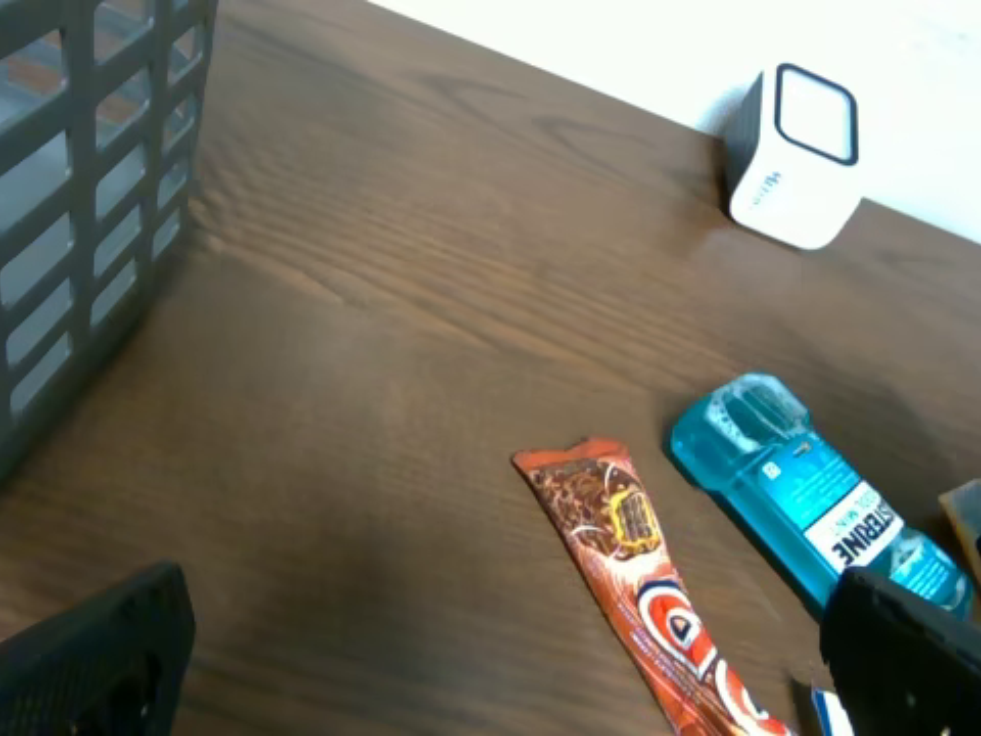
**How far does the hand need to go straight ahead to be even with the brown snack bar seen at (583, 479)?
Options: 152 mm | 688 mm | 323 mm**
152 mm

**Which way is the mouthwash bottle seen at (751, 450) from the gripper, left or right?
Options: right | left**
right

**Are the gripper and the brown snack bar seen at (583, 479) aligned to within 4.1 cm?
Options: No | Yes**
No

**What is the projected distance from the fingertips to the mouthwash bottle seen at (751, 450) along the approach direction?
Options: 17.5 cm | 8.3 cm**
17.5 cm

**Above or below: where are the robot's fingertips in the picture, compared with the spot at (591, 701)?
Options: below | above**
above

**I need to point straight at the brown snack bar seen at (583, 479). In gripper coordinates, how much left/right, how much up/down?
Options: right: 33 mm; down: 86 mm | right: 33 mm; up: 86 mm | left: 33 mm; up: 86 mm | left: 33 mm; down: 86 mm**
right: 33 mm; down: 86 mm

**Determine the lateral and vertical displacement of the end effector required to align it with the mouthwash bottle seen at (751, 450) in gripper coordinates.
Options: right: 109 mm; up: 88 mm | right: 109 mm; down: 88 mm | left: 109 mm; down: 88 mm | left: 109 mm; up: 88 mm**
right: 109 mm; down: 88 mm

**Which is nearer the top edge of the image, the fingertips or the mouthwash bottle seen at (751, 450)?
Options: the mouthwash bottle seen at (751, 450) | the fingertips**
the mouthwash bottle seen at (751, 450)

